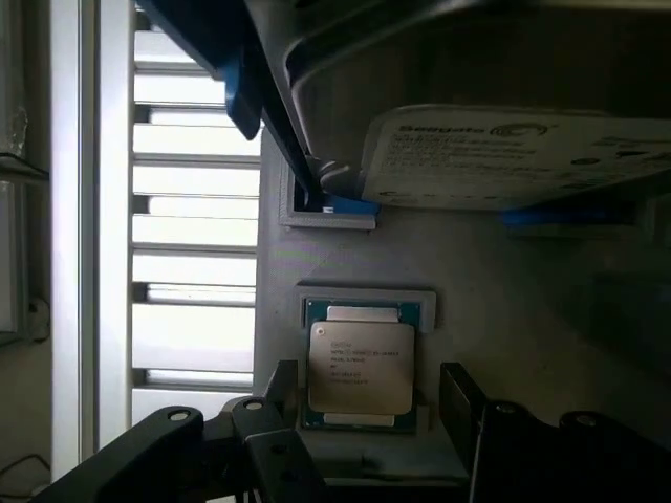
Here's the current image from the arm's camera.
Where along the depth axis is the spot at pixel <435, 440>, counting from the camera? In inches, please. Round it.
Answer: Looks like 7 in.
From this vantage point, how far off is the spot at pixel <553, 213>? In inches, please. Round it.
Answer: Roughly 6 in.
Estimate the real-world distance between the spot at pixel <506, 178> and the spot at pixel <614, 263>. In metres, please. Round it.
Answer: Looks like 0.11 m.
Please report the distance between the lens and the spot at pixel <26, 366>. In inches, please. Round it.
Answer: About 41 in.
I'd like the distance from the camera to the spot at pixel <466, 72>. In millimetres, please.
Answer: It's about 44 mm away.
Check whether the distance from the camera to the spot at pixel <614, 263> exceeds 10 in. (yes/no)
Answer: no
